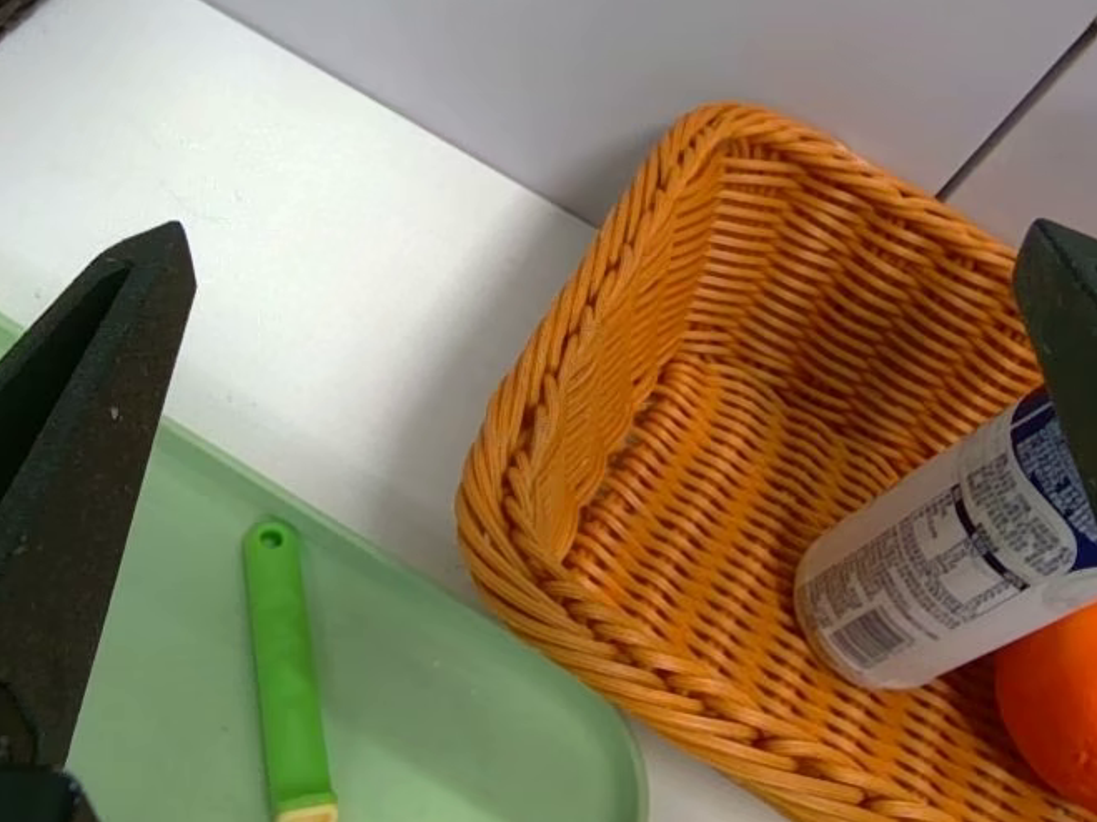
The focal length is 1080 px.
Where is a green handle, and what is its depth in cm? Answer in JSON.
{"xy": [287, 681], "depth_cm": 27.4}
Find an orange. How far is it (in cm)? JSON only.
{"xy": [1086, 722], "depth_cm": 28.3}
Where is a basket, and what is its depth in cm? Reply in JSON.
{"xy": [774, 348], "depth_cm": 37.7}
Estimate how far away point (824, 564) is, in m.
0.314
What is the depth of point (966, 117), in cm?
32.3
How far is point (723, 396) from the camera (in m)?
0.373
